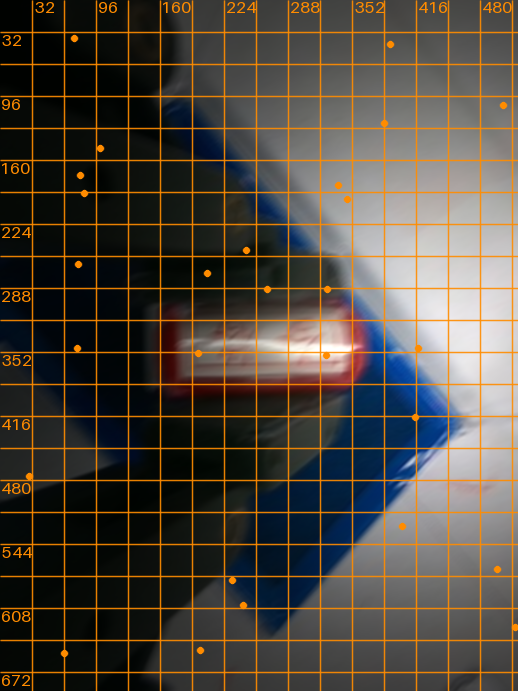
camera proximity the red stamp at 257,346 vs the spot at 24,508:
The spot at 24,508.
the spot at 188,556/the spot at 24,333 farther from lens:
The spot at 24,333.
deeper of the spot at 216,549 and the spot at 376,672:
The spot at 376,672.
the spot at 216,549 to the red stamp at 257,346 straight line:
4.2 cm.
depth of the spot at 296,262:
9.3 cm.
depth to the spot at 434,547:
16.4 cm.
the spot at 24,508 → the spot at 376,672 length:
13.8 cm.
